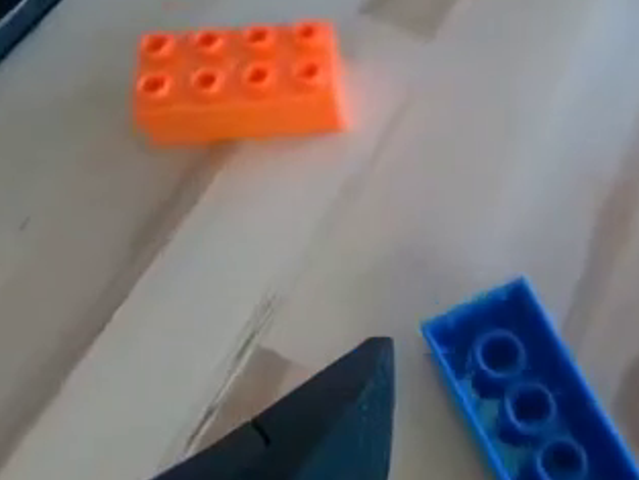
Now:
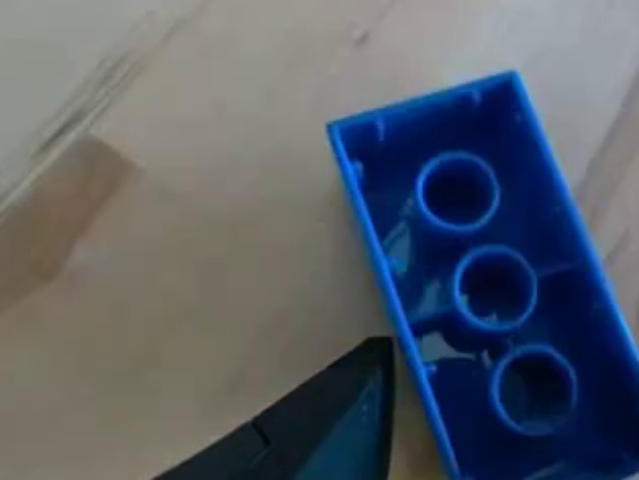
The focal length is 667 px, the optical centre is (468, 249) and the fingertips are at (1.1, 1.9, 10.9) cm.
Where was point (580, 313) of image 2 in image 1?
[576, 413]
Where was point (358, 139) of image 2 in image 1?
[439, 331]
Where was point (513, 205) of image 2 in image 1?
[534, 357]
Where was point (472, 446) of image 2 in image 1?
out of view
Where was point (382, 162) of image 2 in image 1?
[454, 341]
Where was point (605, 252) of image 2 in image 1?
[588, 371]
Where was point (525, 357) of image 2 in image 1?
[553, 445]
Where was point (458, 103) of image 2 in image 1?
[486, 302]
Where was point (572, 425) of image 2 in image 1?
out of view
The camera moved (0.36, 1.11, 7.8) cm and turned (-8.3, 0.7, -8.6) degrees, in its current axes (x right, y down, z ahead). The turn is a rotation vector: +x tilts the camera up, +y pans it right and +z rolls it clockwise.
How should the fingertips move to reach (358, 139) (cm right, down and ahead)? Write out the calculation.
In image 1: (439, 331)
Lens distortion: small
With the camera's turn undone = (439, 331) rotated by (8.3, -0.7, 8.6) degrees = (426, 229)
Parallax in y = 229 - 139 = 90 px
Pixels from centre = 229 - 249 = -20 px
Depth = (focal length * move down - pixels from centre * move ahead) / parallax = (667 * 1.11 - (-20) * 7.8) / 90 = (740.37 - (-156)) / 90 = 896.37 / 90 = 10.0 cm
Right of the camera = (x - centre x) * depth / focal length = (358 - 468) * 10.0 / 667 = -1.6 cm
Down from the camera = (y - centre y) * depth / focal length = (139 - 249) * 10.0 / 667 = -1.6 cm
Offset = (right, down, depth) - fingertips = (-1.6, -1.6, 10.0) - (1.1, 1.9, 10.9) = (-2.7, -3.5, -0.9) cm
Would the fingertips close on that exact spot? no
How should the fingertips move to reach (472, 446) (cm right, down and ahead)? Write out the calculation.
In image 1: out of view, so can't triangulate
Depth by eye ~ 9.9 cm
Right of the camera = (x - centre x) * depth / focal length = (472 - 468) * 9.9 / 667 = 0.1 cm
Down from the camera = (y - centre y) * depth / focal length = (446 - 249) * 9.9 / 667 = 2.9 cm
Offset = (right, down, depth) - fingertips = (0.1, 2.9, 9.9) - (1.1, 1.9, 10.9) = (-1.0, 1.0, -1.0) cm
Would the fingertips close on that exact spot? yes
